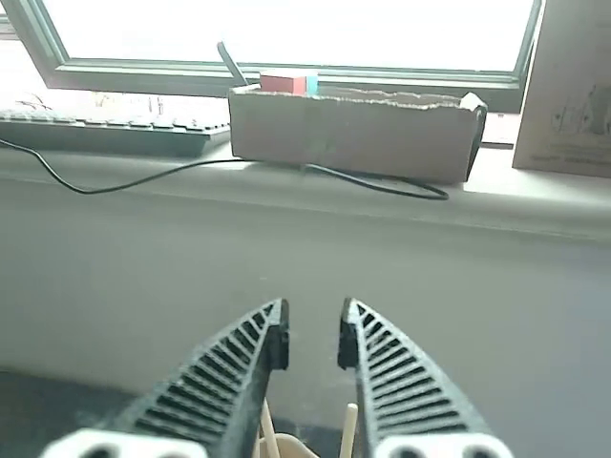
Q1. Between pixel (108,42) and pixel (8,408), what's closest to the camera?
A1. Pixel (8,408)

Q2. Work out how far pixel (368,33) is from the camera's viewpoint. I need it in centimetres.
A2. 63.3 centimeters

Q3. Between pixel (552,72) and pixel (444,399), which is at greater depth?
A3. Pixel (552,72)

